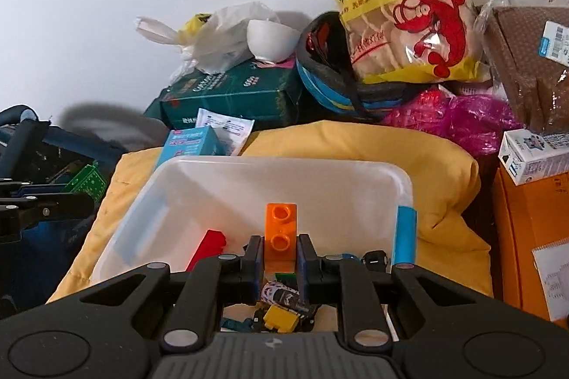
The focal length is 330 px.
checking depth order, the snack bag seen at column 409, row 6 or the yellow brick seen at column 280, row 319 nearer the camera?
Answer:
The yellow brick
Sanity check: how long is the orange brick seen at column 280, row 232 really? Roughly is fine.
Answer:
About 0.03 m
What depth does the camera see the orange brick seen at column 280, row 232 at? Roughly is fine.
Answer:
About 0.14 m
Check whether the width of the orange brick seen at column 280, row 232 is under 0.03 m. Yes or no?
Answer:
Yes
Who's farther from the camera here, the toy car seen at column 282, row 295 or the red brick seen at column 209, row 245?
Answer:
The red brick
